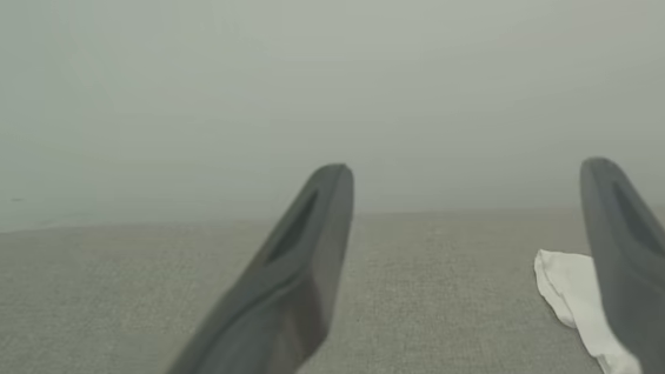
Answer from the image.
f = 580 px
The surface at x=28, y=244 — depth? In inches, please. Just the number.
20.2
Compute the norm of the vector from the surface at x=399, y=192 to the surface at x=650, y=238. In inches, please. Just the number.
23.9
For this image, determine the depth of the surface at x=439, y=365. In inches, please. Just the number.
12.9
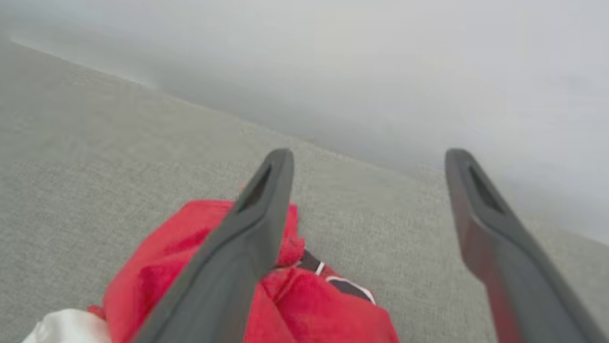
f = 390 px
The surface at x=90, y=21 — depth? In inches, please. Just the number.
21.2
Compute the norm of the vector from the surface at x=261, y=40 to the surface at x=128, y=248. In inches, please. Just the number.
11.0
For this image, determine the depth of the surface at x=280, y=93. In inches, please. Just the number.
19.8
